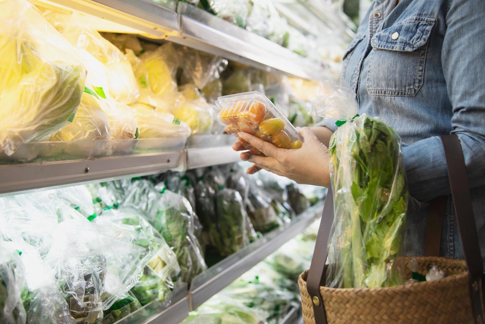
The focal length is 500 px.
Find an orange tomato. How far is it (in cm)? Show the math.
Location: (253, 113)
Edge pixels: (239, 118), (266, 108)
Size in the image = √((266 − 239)² + (118 − 108)²) = 29 px
Real size ≈ 4.8 cm
Distance = focal length × real size ÷ size in the image = 500 × 4.8 ÷ 29 = 82.8 cm
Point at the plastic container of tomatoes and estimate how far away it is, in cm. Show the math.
Location: (257, 120)
Edge pixels: (217, 100), (301, 143)
Size in the image = √((301 − 217)² + (143 − 100)²) = 94 px
Real size ≈ 16.6 cm
Distance = focal length × real size ÷ size in the image = 500 × 16.6 ÷ 94 = 88.3 cm
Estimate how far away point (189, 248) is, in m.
1.120
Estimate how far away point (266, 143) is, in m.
0.878
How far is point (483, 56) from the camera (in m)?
0.742
